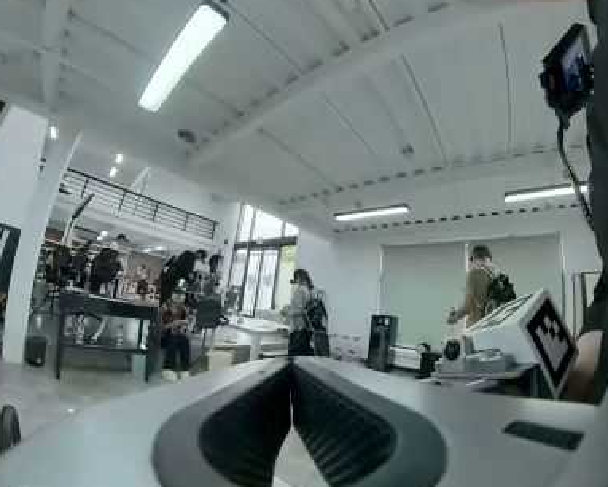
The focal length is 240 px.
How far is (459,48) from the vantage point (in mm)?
1274

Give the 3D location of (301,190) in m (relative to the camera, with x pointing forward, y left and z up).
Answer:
(3.824, 0.035, 0.863)

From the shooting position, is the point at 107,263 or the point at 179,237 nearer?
the point at 107,263

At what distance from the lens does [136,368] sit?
2134mm

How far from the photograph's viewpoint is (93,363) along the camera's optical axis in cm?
205.1

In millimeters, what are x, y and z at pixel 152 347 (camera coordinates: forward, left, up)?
(2336, 1728, -1209)

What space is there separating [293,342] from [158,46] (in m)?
3.341

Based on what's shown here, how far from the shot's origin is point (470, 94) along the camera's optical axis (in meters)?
1.633

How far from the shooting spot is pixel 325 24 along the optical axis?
130.3 cm

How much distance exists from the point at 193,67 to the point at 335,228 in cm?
399.2

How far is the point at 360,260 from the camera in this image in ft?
16.541

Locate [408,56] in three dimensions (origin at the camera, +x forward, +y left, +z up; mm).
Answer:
(1446, -788, 1378)

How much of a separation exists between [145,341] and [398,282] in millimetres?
4497

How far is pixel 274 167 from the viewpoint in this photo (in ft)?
10.661

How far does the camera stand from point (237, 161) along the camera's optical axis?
3175 millimetres

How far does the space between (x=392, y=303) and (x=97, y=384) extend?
15.971ft

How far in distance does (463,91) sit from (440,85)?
22.8cm

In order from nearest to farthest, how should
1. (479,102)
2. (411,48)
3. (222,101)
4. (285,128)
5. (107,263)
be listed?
(411,48), (479,102), (222,101), (285,128), (107,263)

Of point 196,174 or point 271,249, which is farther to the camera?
point 271,249

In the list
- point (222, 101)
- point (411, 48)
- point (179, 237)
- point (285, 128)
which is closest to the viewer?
point (411, 48)

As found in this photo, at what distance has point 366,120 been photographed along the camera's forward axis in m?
2.175

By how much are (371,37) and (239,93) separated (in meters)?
1.252

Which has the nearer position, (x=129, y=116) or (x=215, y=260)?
(x=129, y=116)
